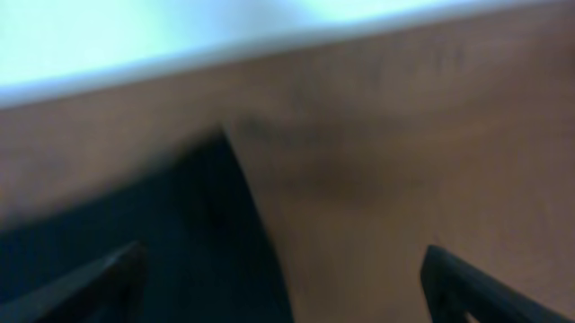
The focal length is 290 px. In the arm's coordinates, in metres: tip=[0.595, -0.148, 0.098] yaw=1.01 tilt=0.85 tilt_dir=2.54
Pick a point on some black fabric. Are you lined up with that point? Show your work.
Black fabric: at (184, 211)
Where the gripper would land, going straight down: (277, 279)
Offset right in the image ≈ -0.064 m
Offset up in the image ≈ 0.042 m
Image right, in the arm's axes = (cos(yaw), sin(yaw)) = (cos(1.01), sin(1.01)) = (0.532, 0.847)
Image up, in the arm's axes = (-sin(yaw), cos(yaw)) = (-0.847, 0.532)
Move = offset right × image right + offset up × image up = -0.064 × (0.532, 0.847) + 0.042 × (-0.847, 0.532) = (-0.070, -0.032) m
Target = tip + move = (0.595, -0.148) + (-0.070, -0.032) = (0.525, -0.180) m
Length of the move = √((-0.070)² + (-0.032)²) = 0.077 m
Lined up (within 0.02 m)? 0.077 ≥ 0.02, so no
